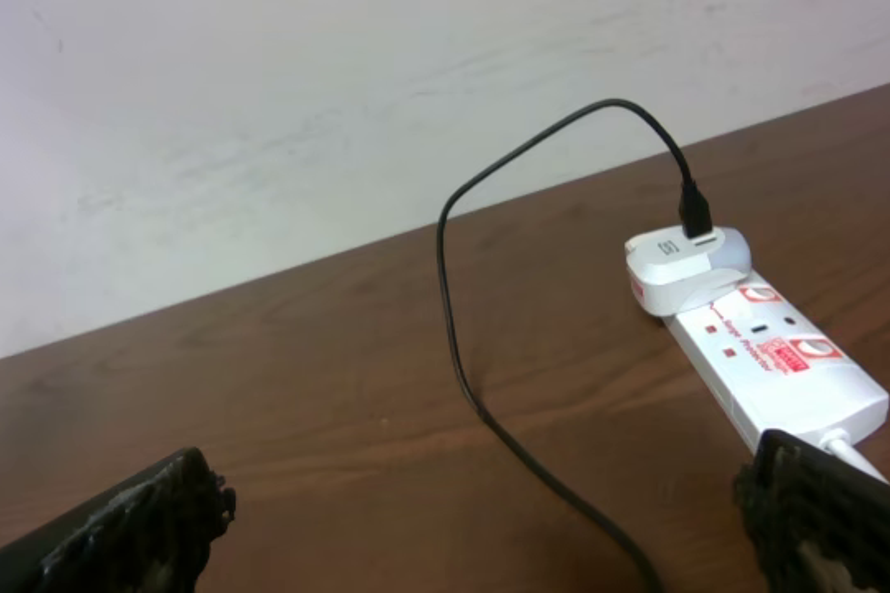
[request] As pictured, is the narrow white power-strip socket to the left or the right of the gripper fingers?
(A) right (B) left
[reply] A
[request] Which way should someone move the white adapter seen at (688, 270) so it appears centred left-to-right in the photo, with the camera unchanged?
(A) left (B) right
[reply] A
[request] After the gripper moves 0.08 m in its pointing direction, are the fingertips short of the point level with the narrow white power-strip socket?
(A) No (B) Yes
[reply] B
